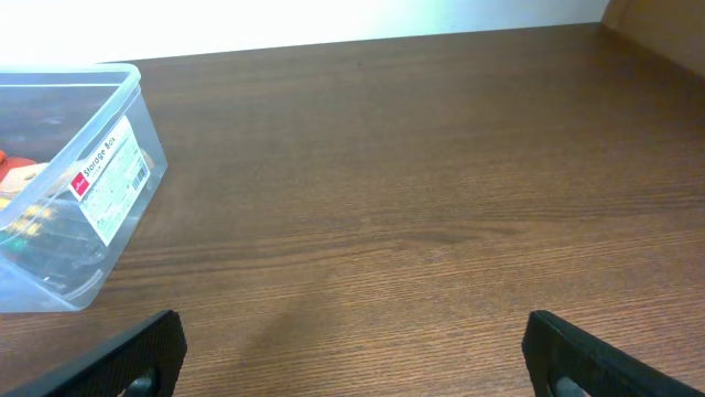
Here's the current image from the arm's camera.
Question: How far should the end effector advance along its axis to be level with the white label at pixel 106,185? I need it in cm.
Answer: 15.3 centimeters

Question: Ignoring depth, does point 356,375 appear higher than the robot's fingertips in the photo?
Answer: nope

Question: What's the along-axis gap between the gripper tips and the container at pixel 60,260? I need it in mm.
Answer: 110 millimeters

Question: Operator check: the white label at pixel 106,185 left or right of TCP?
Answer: left

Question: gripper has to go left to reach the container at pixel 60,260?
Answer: yep

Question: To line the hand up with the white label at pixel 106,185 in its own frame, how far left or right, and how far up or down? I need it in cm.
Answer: 16.9 centimeters to the left, 2.4 centimeters down

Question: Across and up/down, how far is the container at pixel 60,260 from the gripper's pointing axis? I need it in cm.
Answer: 18.0 centimeters to the left, 5.6 centimeters down

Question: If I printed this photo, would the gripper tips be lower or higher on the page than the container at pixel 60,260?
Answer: lower

